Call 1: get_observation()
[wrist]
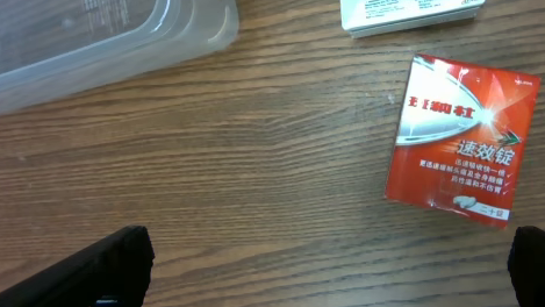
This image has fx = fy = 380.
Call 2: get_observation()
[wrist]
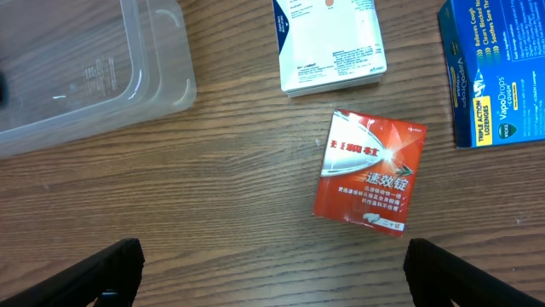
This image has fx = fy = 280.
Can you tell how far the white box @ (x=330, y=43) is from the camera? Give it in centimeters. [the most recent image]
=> 20.9
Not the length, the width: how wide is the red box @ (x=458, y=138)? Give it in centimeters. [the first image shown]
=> 6.7
